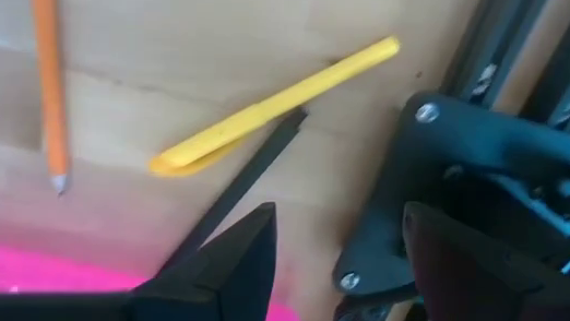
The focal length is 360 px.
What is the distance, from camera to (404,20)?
170 millimetres

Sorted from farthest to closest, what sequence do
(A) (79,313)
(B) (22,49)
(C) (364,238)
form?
(C) (364,238) > (B) (22,49) > (A) (79,313)

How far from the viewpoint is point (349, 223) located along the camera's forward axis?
0.222 m

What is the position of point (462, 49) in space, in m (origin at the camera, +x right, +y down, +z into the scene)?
(0.090, -0.056, 0.176)

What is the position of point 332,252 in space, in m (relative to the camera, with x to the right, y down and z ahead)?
(0.031, 0.061, 0.231)

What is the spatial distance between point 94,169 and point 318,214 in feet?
0.417

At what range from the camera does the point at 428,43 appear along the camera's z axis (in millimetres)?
176

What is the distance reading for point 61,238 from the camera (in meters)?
0.206

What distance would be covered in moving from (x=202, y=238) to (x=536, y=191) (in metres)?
0.192

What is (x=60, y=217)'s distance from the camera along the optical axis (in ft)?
0.656

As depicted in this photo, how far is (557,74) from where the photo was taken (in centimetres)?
18.2

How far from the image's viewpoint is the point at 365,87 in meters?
0.184

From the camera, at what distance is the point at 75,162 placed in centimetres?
18.7

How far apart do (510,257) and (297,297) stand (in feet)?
0.645

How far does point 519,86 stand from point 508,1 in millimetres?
56

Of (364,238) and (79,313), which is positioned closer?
(79,313)

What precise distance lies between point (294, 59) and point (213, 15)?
0.139 ft

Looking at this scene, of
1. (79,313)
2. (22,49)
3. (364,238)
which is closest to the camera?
(79,313)

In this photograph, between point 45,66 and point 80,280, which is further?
point 80,280

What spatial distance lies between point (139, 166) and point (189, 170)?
0.028 metres

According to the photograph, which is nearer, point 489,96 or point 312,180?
point 489,96

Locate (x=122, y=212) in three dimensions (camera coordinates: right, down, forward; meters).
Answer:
(-0.091, 0.029, 0.203)

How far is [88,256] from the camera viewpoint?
21.3cm
